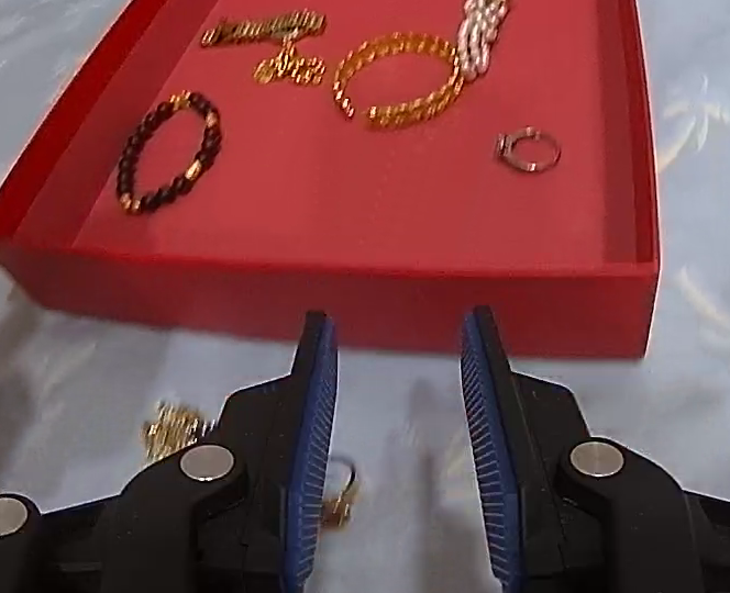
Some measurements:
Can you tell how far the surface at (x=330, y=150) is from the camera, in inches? 11.1 in, roughly.
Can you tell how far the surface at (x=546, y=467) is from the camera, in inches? 3.2 in, roughly.
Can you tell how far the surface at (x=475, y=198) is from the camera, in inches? 9.8 in, roughly.
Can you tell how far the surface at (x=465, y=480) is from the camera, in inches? 7.7 in, roughly.
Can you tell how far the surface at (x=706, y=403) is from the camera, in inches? 7.3 in, roughly.
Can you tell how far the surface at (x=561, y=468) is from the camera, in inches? 3.1 in, roughly.
